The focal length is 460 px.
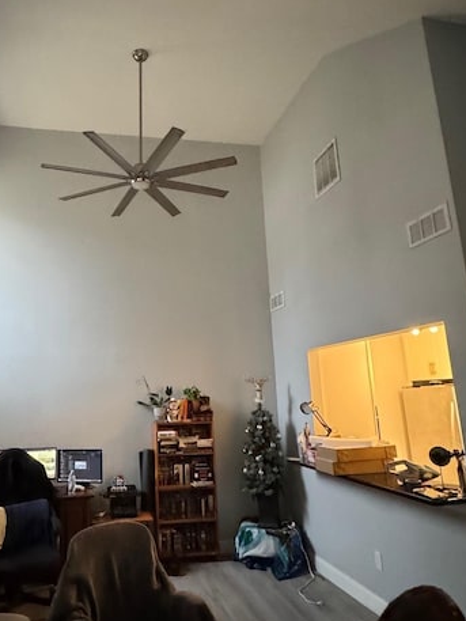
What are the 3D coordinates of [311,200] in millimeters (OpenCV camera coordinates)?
(740, -1114, 4680)

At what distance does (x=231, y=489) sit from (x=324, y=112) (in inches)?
155

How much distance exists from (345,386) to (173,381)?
1.78 m

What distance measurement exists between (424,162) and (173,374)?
3168 mm

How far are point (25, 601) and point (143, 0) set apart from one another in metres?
4.76

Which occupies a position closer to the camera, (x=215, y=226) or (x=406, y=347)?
(x=406, y=347)

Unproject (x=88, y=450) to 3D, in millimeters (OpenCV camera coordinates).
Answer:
(-1482, 1405, 4510)

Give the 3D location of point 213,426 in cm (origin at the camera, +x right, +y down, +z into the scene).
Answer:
(-25, 122, 500)

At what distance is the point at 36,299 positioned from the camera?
475 cm

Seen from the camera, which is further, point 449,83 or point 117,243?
point 117,243

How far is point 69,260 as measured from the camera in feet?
16.3

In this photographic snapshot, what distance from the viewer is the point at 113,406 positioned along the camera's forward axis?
4809mm

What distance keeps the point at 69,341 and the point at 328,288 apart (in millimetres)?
2722

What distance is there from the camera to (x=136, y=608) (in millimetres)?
2305

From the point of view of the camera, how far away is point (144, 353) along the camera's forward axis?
5032mm

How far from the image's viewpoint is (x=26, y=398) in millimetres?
4510

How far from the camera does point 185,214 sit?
216 inches

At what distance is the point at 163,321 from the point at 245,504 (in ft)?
6.98

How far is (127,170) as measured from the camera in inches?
125

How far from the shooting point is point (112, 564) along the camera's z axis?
2.33 metres

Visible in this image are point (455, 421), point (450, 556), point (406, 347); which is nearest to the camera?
point (450, 556)

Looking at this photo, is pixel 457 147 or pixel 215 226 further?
pixel 215 226

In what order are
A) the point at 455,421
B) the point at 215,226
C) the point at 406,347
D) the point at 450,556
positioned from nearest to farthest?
the point at 450,556
the point at 455,421
the point at 406,347
the point at 215,226
